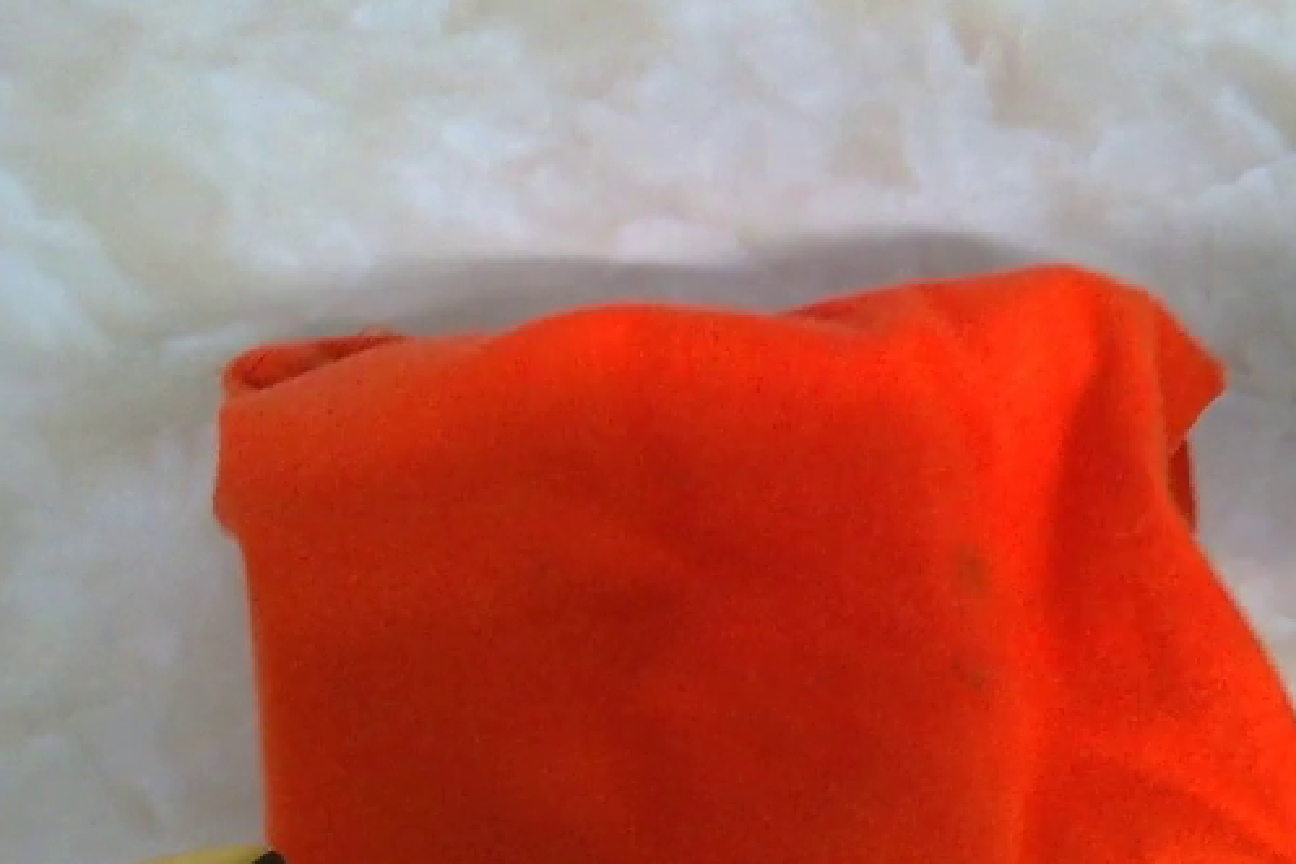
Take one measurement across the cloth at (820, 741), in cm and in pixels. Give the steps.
Real span ≈ 16.3 cm
Edges: (269, 792), (1290, 699)
Apparent span = √((1290 - 269)² + (792 - 699)²) = 1025 px
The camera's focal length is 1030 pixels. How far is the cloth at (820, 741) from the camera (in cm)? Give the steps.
Depth = focal length · real span / apparent span = 1030 · 16.3 / 1025 = 16.4 cm
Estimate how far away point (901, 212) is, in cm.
23.3
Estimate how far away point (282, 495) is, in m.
0.156
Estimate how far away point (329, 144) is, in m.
0.200
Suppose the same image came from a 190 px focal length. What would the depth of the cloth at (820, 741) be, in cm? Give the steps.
Depth = focal length · real span / apparent span = 190 · 16.3 / 1025 = 3.0 cm
